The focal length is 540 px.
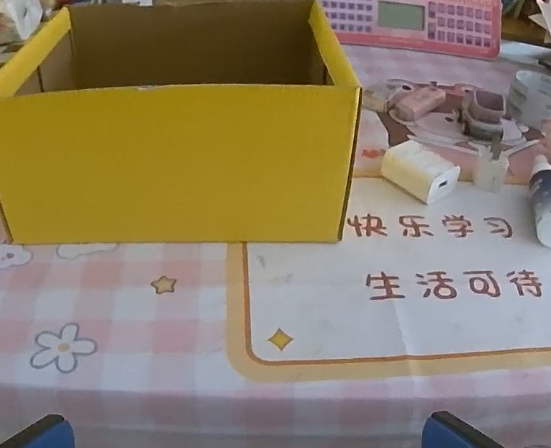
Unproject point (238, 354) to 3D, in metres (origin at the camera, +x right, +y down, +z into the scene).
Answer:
(-0.021, 0.073, 0.296)

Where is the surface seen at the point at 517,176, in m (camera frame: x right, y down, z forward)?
(0.228, -0.049, 0.471)

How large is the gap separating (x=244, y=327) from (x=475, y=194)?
0.805 ft

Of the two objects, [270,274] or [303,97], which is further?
[270,274]

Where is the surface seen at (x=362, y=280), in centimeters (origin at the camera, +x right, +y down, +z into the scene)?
(5.7, 3.7, 34.8)

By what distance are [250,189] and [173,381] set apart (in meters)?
0.133

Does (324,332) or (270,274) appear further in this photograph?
(270,274)

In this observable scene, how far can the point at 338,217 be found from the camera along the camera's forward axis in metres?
0.363

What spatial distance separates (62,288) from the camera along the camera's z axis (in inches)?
12.94

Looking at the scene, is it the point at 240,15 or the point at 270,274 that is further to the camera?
the point at 240,15

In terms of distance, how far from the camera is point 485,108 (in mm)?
516

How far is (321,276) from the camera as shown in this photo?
0.349 m

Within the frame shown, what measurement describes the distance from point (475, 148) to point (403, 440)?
12.60 inches

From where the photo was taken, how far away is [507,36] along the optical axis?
753 millimetres

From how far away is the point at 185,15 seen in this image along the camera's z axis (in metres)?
0.480

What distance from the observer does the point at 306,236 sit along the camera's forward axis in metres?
0.370

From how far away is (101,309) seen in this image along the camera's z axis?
1.036 ft

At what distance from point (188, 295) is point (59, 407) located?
4.17 inches

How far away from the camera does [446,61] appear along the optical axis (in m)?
0.704

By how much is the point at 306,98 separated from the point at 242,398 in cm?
17.3

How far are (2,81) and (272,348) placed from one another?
0.253 m

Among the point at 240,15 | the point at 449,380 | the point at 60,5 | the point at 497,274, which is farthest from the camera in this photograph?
the point at 60,5

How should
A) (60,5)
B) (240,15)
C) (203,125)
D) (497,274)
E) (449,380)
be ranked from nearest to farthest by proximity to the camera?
(449,380), (203,125), (497,274), (240,15), (60,5)
